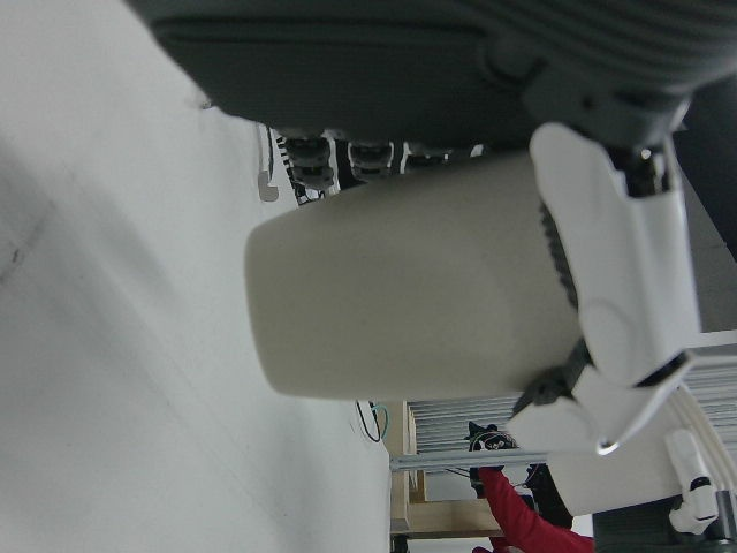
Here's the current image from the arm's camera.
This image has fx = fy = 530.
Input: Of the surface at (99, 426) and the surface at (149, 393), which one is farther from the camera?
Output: the surface at (149, 393)
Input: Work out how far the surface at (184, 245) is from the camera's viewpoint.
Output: around 41.6 cm
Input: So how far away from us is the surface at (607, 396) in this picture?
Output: around 9.5 cm
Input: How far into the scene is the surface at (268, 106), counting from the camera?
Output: around 9.1 cm
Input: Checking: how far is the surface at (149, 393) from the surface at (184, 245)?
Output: around 12.1 cm
